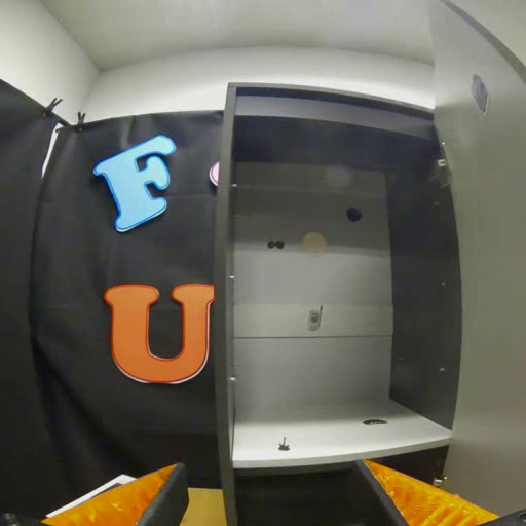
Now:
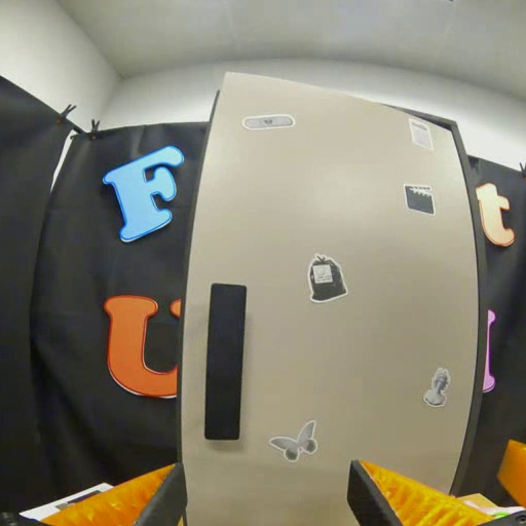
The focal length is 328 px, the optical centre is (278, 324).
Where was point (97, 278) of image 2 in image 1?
[94, 269]
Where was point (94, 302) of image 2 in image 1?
[93, 293]
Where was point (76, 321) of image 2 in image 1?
[77, 313]
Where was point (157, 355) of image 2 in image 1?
[162, 342]
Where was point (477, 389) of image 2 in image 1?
moved
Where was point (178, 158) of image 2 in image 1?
[169, 147]
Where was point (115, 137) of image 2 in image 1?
[102, 128]
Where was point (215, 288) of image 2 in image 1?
moved
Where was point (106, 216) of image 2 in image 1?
[99, 207]
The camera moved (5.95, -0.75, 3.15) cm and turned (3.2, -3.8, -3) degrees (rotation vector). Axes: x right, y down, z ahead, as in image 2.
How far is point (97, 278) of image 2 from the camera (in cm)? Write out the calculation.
Same point in image 1: (94, 269)
Lens distortion: too large to triangulate
Depth ≈ 79.5 cm
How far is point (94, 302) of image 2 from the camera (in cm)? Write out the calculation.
Same point in image 1: (93, 293)
Lens distortion: too large to triangulate
Depth ≈ 78.5 cm
